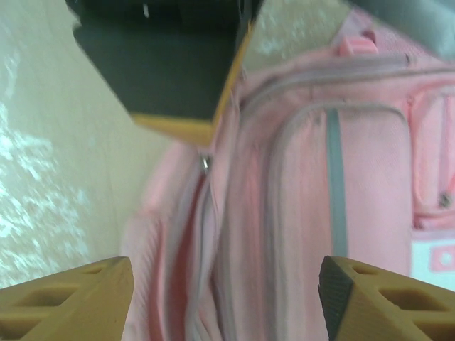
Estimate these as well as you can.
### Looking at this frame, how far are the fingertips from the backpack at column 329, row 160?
Estimated at 148 millimetres.

